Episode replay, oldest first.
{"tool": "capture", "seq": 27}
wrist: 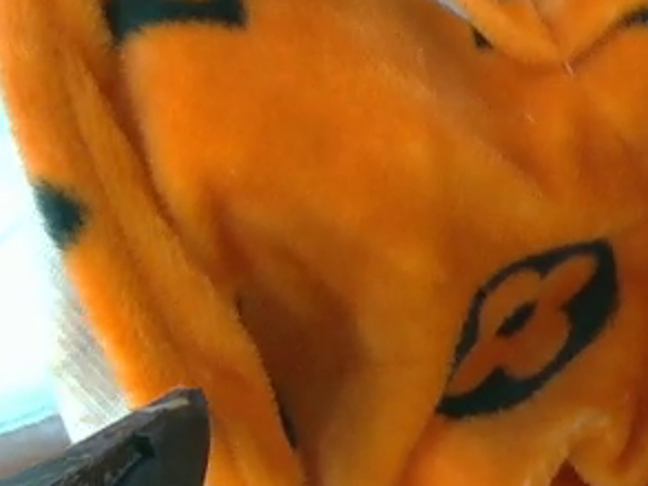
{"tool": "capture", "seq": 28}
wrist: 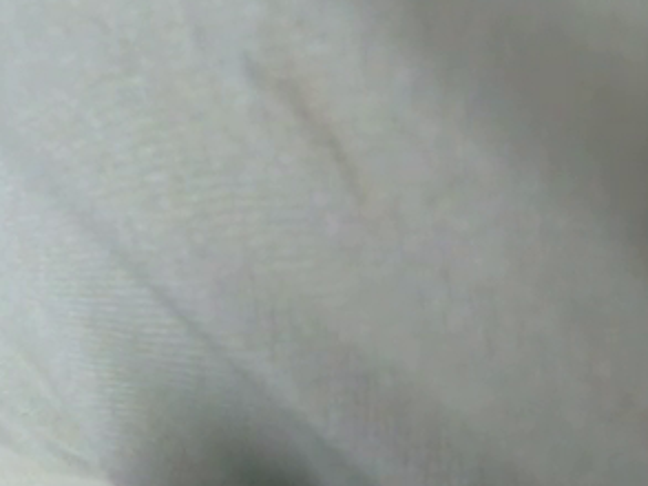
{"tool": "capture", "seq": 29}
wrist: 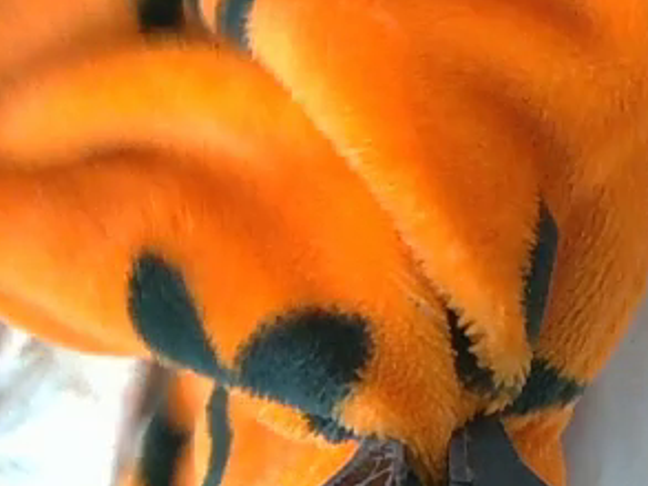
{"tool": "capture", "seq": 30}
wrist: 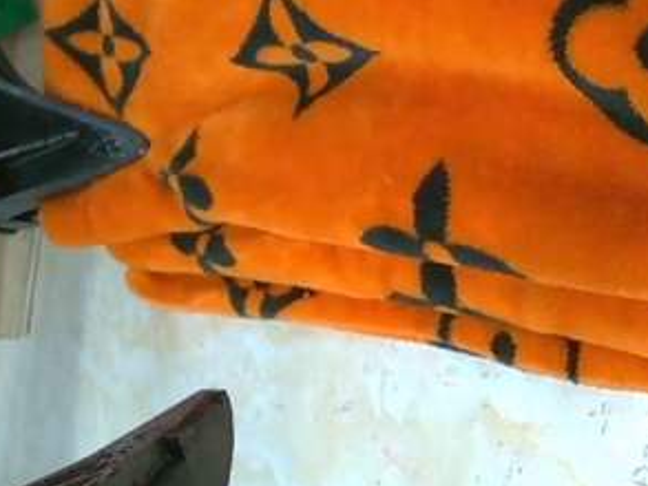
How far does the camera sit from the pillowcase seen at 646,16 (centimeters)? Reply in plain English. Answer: It's about 19.1 cm away.
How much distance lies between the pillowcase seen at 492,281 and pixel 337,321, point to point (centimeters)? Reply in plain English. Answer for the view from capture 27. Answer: roughly 3.3 cm
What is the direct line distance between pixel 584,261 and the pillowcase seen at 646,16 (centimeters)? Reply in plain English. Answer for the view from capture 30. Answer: My estimate is 6.1 cm.
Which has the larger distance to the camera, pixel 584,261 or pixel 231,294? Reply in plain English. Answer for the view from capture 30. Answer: Pixel 231,294 lies farther out.
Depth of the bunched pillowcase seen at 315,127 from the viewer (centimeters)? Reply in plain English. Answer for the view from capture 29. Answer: It's about 14.0 cm away.
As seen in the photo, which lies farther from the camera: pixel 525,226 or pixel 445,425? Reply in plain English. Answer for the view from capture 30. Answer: The more distant is pixel 445,425.
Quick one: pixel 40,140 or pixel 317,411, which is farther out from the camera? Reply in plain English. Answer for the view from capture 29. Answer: That's pixel 40,140.
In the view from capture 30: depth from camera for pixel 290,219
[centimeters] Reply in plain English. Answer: Somewhere near 31.2 cm.
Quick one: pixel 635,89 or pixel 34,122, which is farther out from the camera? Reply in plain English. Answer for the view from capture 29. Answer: Pixel 34,122 is more distant.
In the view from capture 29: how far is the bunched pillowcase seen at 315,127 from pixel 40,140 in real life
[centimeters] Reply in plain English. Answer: Roughly 6.8 cm.
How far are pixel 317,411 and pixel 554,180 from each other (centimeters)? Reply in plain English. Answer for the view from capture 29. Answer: It comes to 5.1 cm.
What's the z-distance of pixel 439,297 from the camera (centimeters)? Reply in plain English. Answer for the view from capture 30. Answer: Looks like 27.7 cm.
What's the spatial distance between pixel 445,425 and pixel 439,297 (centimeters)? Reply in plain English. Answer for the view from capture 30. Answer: Just about 5.2 cm.
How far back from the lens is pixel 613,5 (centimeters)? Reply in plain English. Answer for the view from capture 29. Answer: That's 12.8 cm.
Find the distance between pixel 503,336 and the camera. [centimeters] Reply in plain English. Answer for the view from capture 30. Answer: I'd say 26.4 cm.
